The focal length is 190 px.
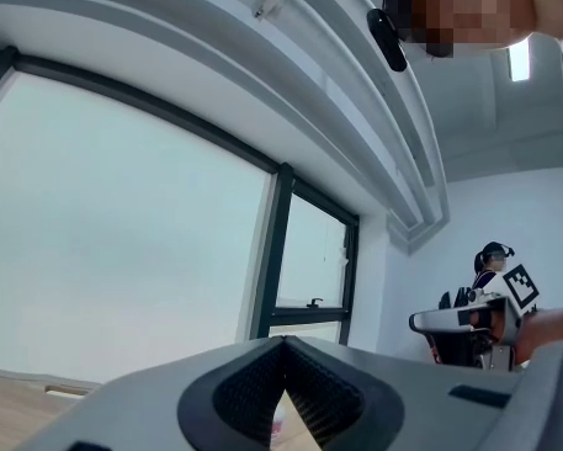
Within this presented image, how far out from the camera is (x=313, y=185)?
4.354ft

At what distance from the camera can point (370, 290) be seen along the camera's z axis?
1.37 m

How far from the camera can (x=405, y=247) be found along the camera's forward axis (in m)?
2.01

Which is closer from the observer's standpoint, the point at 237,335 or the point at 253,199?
the point at 237,335

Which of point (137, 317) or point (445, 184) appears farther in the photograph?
point (445, 184)

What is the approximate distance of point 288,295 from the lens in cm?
111.7

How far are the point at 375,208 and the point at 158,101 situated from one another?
163.1cm

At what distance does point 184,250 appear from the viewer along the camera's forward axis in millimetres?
770

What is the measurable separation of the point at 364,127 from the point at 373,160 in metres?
0.33

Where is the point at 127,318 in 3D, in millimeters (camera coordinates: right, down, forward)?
(-619, 359, 559)

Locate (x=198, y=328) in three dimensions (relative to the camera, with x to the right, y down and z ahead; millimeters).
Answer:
(-387, 475, 745)

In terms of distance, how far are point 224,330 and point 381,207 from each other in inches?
57.28

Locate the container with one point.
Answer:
(277, 431)

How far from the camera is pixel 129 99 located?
0.62 m

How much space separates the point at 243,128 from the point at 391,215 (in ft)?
4.87

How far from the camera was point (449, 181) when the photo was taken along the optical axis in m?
1.95

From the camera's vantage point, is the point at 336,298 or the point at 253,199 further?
the point at 336,298

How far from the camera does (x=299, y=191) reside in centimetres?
119.5
